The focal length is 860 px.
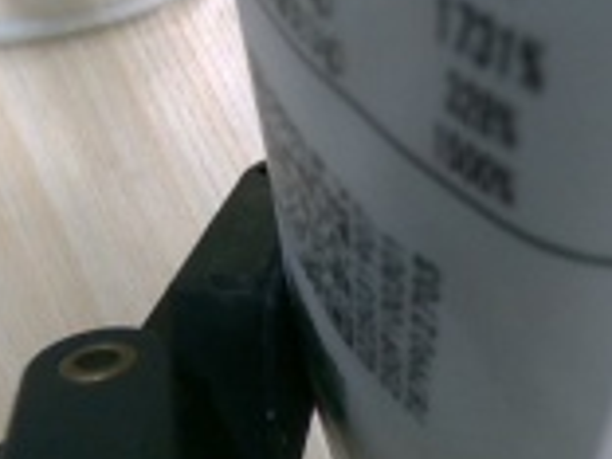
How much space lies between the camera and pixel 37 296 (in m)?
0.182

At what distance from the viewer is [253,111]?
203mm

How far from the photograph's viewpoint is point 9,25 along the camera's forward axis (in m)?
0.192

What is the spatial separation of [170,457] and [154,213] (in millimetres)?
133

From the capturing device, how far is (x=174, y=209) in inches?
7.59

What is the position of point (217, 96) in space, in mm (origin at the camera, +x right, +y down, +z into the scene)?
(-20, -31, 202)

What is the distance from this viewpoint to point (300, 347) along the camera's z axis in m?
0.082

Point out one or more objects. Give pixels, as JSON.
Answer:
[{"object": "pouch", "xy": [547, 56]}]

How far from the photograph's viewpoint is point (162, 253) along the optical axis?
19.0 centimetres

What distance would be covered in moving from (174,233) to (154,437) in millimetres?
129

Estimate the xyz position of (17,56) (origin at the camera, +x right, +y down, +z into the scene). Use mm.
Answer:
(-60, -37, 193)

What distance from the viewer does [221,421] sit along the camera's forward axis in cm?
7.9

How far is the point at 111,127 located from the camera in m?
0.194
